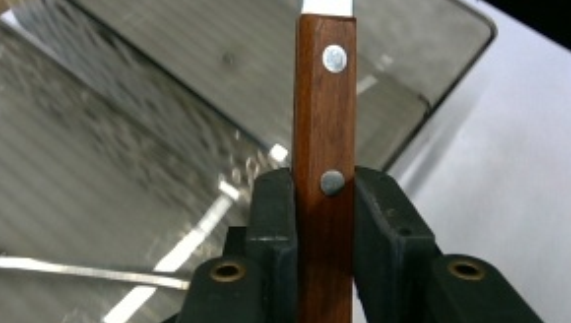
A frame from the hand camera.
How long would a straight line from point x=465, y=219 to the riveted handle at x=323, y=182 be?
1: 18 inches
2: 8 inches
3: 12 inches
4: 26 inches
2
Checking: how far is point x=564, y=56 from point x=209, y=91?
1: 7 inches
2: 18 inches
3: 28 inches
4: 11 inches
4
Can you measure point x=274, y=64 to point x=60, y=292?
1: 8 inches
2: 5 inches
1
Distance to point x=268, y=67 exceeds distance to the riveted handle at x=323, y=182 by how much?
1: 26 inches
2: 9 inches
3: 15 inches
2
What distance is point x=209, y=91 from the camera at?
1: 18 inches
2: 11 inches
2
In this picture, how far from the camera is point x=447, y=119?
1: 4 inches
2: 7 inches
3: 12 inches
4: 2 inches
3
